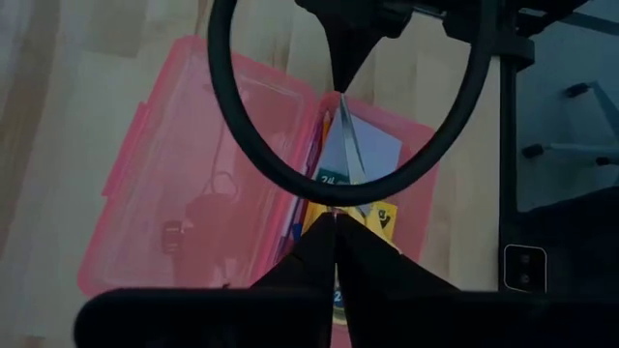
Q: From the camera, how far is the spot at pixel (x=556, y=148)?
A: The spot at pixel (x=556, y=148) sits about 130.6 centimeters away.
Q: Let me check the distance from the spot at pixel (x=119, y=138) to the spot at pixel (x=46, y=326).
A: Around 16.0 centimeters.
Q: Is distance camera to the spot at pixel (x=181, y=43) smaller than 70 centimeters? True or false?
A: true
